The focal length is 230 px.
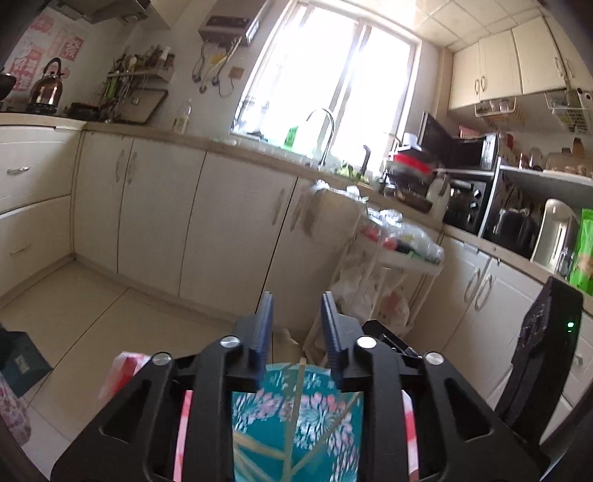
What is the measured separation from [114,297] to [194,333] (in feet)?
1.49

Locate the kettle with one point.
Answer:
(46, 87)

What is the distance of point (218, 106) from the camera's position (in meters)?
1.20

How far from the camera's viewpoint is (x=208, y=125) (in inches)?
47.86

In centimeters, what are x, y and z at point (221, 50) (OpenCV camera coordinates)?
(-48.9, -125.7, 105.5)

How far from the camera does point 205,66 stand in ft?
3.55

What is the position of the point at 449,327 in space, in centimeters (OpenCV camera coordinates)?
(65.0, 36.3, 75.1)

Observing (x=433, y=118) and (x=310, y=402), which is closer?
(x=310, y=402)

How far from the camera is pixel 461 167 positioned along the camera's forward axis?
3.658 feet

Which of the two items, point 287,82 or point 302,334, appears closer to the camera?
point 302,334

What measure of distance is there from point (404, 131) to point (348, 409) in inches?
65.38

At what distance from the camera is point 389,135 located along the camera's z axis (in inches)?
55.49

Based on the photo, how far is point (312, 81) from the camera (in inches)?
50.85

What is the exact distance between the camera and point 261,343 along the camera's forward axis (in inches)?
3.30

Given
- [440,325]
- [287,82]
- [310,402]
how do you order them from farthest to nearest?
[287,82] > [440,325] > [310,402]

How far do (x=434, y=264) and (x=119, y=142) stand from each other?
1389mm

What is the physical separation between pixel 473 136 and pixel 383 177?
29.10 inches

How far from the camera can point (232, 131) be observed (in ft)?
4.17
